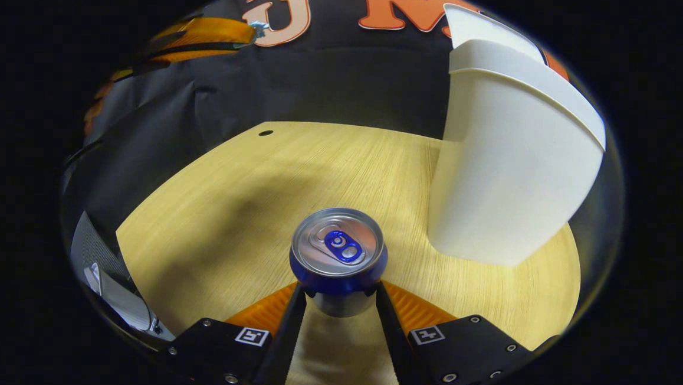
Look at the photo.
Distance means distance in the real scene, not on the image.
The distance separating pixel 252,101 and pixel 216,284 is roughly 667 millimetres.
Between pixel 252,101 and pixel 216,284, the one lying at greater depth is pixel 252,101.
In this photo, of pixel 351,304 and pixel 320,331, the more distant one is pixel 320,331.
